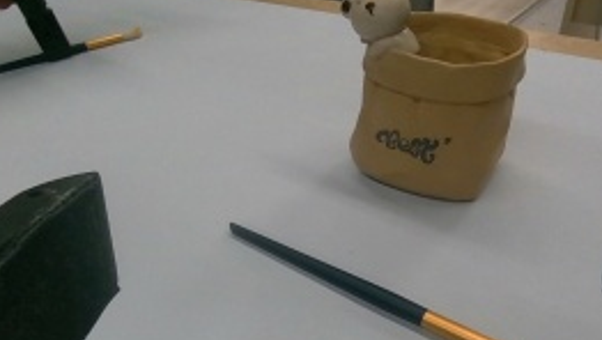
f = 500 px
In terms of distance to the camera, between the spot at pixel 203,99 and the spot at pixel 421,214 the larger belongs to the spot at pixel 203,99.
The spot at pixel 230,168 lies at roughly 12.0 in from the camera.
The spot at pixel 74,288 sits 3.0 in from the camera.
